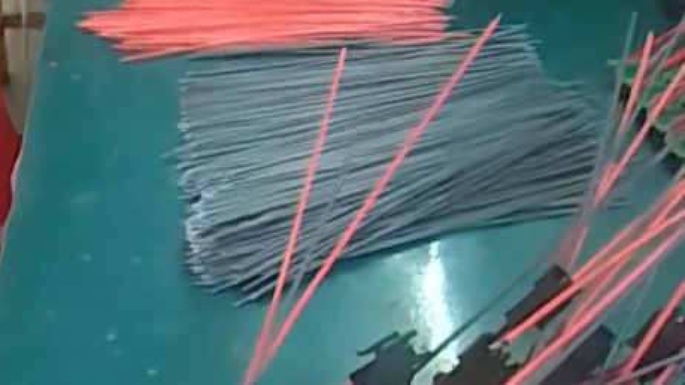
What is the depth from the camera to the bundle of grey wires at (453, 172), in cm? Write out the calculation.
Edge pixels: (178, 183), (598, 137)
Physical size parallel to the image plane ≈ 18.5 cm
Size in the image = sqrt((598 - 178)^2 + (183 - 137)^2) = 423 px
Focal length ≈ 870 px
Depth = focal length * physical size / size in the image = 870 * 18.5 / 423 = 38.0 cm
